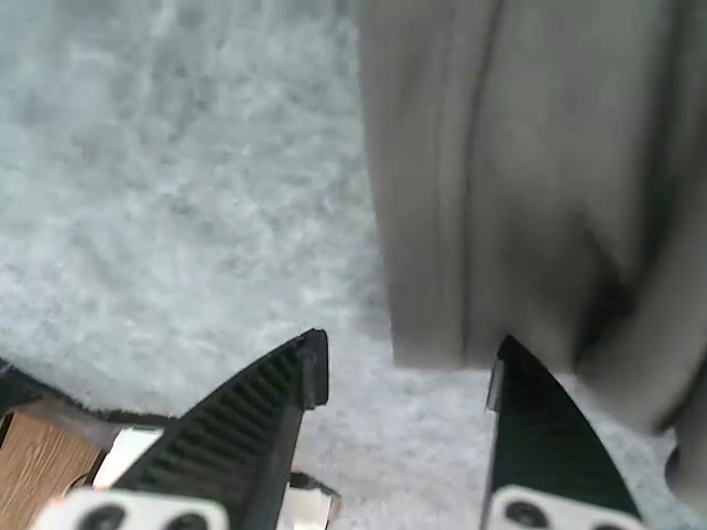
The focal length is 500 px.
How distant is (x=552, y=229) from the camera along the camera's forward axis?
10.1 centimetres

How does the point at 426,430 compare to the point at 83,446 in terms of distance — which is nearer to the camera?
the point at 426,430

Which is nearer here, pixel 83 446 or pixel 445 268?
pixel 445 268

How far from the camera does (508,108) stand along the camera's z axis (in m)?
0.08

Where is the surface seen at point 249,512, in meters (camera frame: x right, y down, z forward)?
(-0.018, 0.038, 0.078)

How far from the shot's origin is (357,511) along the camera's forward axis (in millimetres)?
247

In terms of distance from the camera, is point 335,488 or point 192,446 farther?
point 335,488

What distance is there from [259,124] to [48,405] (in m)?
0.19

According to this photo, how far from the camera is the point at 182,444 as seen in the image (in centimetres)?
9.0

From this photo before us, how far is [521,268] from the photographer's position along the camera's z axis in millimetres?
110

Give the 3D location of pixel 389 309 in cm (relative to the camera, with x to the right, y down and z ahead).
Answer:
(0.6, 1.1, 12.8)

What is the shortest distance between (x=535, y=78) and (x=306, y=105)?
0.04 meters

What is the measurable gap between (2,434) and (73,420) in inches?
1.83

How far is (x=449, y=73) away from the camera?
0.266 ft

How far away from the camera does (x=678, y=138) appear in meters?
0.08

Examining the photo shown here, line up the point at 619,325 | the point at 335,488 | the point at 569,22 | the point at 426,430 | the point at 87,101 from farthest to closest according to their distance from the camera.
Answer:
the point at 335,488
the point at 426,430
the point at 619,325
the point at 87,101
the point at 569,22

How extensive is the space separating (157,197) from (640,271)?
4.18 inches

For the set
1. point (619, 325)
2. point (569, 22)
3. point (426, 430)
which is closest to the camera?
point (569, 22)

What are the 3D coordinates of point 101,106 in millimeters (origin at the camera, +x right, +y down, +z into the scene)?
(-51, -31, 97)

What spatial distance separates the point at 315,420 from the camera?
0.18m

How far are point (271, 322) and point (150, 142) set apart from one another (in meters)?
0.06

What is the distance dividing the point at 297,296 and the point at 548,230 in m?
0.06

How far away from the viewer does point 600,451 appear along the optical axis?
0.288 feet
